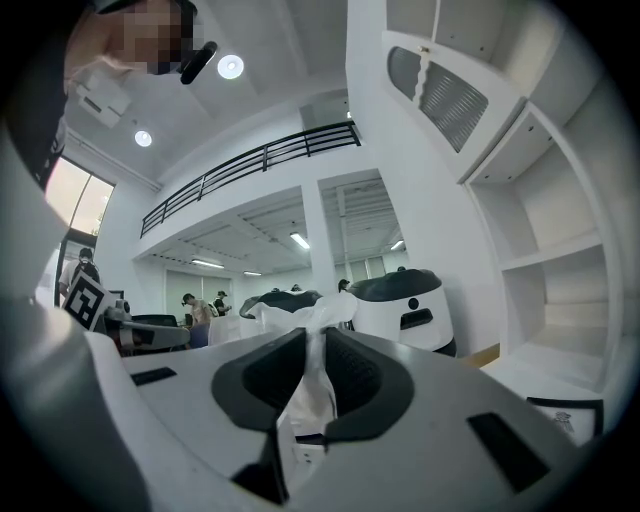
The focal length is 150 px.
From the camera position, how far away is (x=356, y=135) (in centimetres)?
209.2

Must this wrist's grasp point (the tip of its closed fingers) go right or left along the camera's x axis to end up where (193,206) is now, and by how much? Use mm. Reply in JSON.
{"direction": "left", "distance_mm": 2294}

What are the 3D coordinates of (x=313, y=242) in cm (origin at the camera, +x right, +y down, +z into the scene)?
(-6.1, -10.8, 162.0)

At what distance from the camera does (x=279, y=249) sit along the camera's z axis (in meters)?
4.670

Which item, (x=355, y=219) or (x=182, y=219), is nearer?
(x=182, y=219)

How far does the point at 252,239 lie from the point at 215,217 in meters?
1.613

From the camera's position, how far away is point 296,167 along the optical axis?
1891mm

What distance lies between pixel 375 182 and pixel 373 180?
0.496 m

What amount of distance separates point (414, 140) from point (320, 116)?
137.12 inches

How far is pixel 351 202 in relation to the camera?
9.203ft

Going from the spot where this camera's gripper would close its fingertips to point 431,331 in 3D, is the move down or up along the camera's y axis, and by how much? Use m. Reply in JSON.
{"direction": "down", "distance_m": 0.321}

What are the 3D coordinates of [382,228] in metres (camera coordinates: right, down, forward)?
(1.889, -0.715, 4.263)

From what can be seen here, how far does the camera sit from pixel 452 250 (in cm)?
70.8

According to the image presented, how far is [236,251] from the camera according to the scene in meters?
4.311

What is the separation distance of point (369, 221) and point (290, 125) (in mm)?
2964

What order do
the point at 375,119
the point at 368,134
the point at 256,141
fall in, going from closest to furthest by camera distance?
the point at 375,119, the point at 368,134, the point at 256,141

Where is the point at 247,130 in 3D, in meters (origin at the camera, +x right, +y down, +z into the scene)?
(-1.744, -2.977, 2.873)

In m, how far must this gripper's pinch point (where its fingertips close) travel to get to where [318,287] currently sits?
1.421

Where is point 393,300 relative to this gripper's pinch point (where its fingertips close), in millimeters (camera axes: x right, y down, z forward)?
(350, 169, 530)

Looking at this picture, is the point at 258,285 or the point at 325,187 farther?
the point at 258,285

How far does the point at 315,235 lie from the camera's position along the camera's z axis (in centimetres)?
163.3

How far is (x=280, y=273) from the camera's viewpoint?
6.030 meters

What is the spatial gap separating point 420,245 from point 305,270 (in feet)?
16.677

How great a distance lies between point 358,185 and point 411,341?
2.359 m

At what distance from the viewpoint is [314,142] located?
224.3 centimetres

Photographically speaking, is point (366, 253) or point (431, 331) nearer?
point (431, 331)

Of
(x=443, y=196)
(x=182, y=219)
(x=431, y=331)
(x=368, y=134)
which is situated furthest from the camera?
(x=182, y=219)
